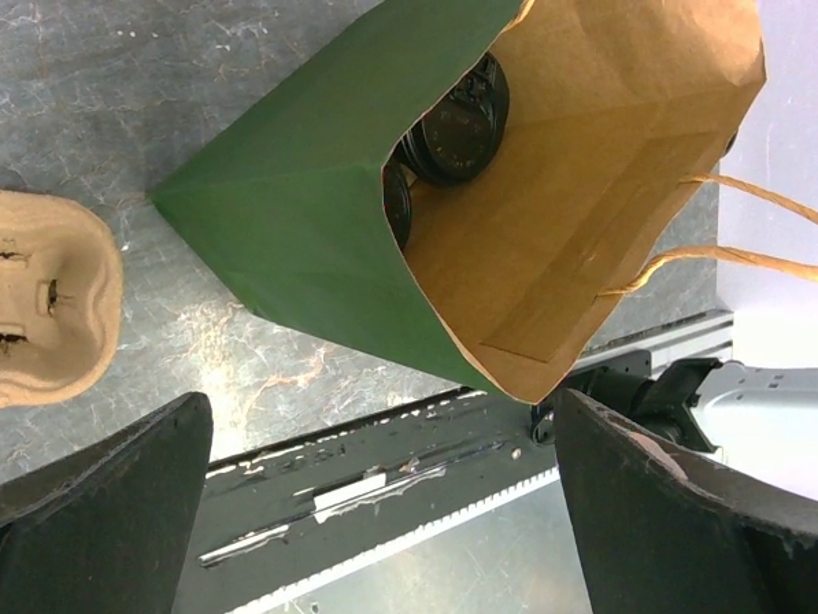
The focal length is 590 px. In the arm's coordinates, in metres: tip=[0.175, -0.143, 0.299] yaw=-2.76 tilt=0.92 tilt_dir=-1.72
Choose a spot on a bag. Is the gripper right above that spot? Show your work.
Bag: pixel (637, 71)
Going straight down, the gripper lands at: (138, 315)
Gap right in the picture ≈ 0.223 m
Gap up in the picture ≈ 0.136 m
Picture right, in the arm's axes = (cos(yaw), sin(yaw)) = (cos(-2.76), sin(-2.76)) = (-0.928, -0.372)
Picture up, in the arm's axes = (-sin(yaw), cos(yaw)) = (0.372, -0.928)
Move = gap right × picture right + gap up × picture up = 0.223 × (-0.928, -0.372) + 0.136 × (0.372, -0.928) = (-0.156, -0.209) m
New position = tip + move = (0.175, -0.143) + (-0.156, -0.209) = (0.019, -0.352) m
Length of the move = √((-0.156)² + (-0.209)²) = 0.261 m
Lined up (within 0.02 m)? 0.261 ≥ 0.02, so no
